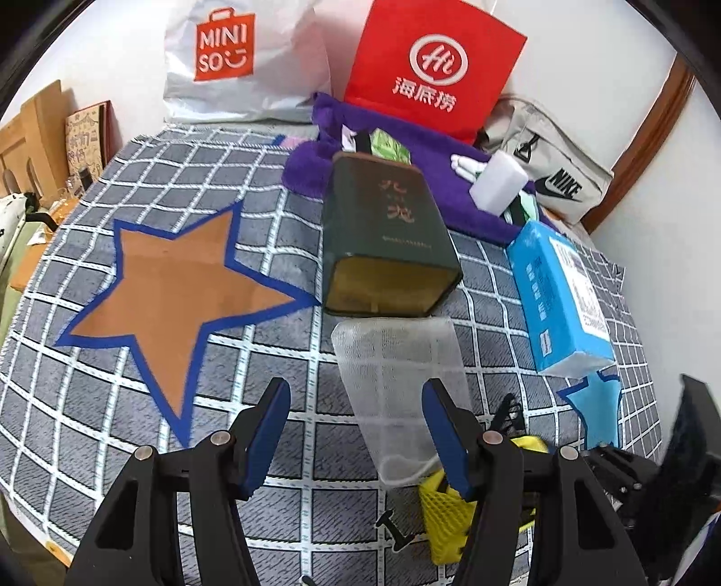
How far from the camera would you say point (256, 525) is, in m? about 0.11 metres
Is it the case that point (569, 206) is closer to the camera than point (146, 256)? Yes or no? no
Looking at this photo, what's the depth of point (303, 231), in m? about 0.21 metres
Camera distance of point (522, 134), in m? about 0.34 metres
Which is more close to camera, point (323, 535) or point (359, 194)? point (323, 535)
